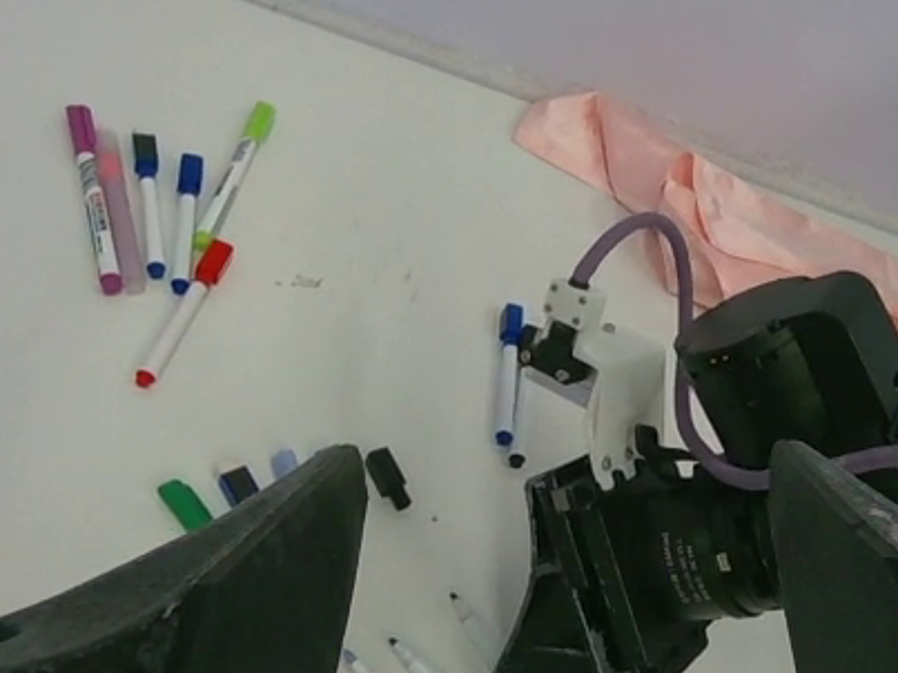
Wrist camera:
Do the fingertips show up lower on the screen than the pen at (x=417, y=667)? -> no
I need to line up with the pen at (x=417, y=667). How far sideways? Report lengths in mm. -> left by 72 mm
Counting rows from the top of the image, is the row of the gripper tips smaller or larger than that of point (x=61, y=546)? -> smaller
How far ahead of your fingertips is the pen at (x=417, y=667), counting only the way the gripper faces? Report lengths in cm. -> about 6.5 cm
